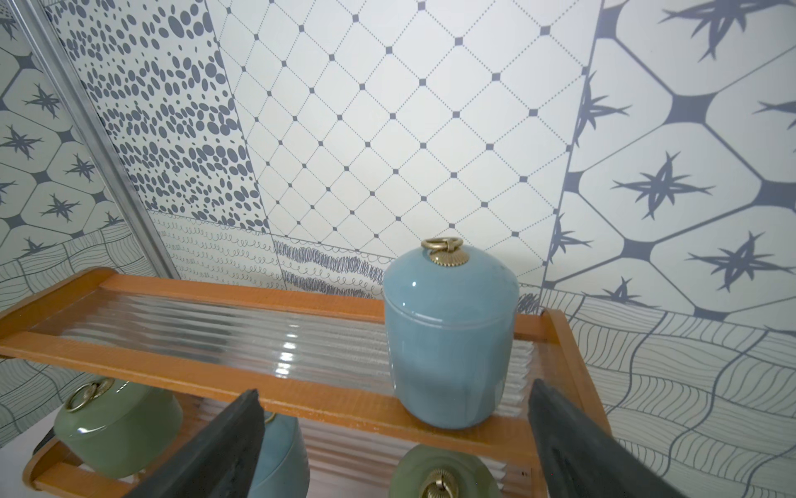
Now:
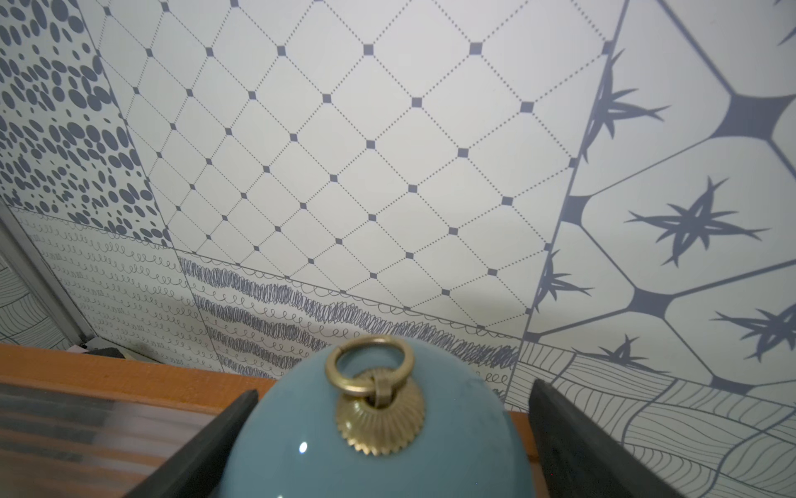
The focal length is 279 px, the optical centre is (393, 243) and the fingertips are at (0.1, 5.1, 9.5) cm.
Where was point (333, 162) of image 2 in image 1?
[396, 160]
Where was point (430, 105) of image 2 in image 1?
[466, 116]
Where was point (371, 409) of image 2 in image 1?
[446, 253]
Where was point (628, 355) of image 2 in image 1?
[625, 294]
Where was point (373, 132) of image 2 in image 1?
[425, 137]
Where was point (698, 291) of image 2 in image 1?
[672, 237]
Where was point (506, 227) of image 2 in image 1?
[524, 199]
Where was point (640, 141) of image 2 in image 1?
[615, 130]
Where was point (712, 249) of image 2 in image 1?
[677, 204]
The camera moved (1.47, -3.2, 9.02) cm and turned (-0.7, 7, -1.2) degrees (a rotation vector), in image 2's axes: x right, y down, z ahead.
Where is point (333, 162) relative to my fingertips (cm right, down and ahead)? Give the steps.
Same point in image 1: (396, 160)
Lens distortion: small
Without the rotation = (396, 160) rotated by (0.7, -7, 1.2) degrees = (364, 156)
Shift in x = 364 - 333 = 31 px
Pixels from centre = 364 - 393 = -29 px
Depth = (focal length * move right - pixels from centre * move ahead) / shift = (279 * 1.47 - (-29) * 9.02) / 31 = (410.13 - (-261.58)) / 31 = 671.71 / 31 = 21.7 cm
Right of the camera ≈ -4.7 cm
Down from the camera ≈ -5.9 cm
Offset = (right, down, depth) - fingertips = (-4.7, -5.9, 21.7) - (0.1, 5.1, 9.5) = (-4.8, -11.0, 12.2) cm
Between the fingers? no
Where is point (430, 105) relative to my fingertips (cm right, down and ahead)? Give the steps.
Same point in image 1: (466, 116)
Lens distortion: small, but non-square pixels can throw off triangulation
Depth ≈ 18.4 cm
Right of the camera ≈ 2.4 cm
Down from the camera ≈ -8.4 cm
Offset = (right, down, depth) - fingertips = (2.4, -8.4, 18.4) - (0.1, 5.1, 9.5) = (2.3, -13.5, 8.9) cm
Between the fingers? no
